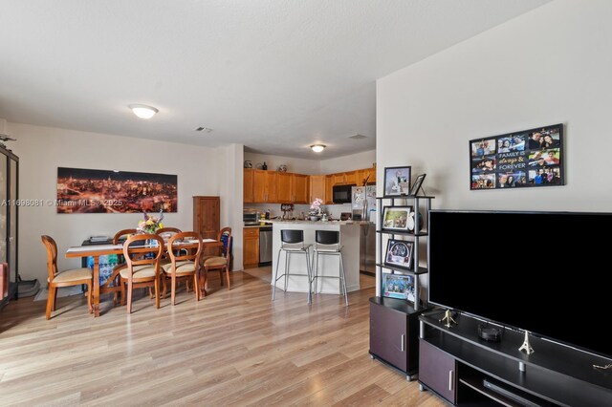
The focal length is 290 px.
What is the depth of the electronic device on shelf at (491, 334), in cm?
186.8
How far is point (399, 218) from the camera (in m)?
2.53
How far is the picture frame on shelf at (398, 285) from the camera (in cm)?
256.8
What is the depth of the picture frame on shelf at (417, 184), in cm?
251.1
